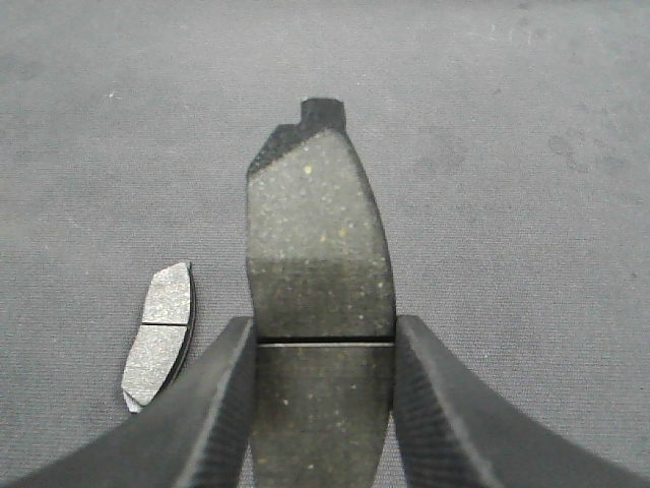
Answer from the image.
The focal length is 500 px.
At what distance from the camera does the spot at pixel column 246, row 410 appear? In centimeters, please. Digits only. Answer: 10.4
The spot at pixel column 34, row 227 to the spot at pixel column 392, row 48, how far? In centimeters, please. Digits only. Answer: 38.1
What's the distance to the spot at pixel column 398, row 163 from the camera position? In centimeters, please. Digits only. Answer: 43.9
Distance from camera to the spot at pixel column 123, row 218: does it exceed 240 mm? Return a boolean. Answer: True
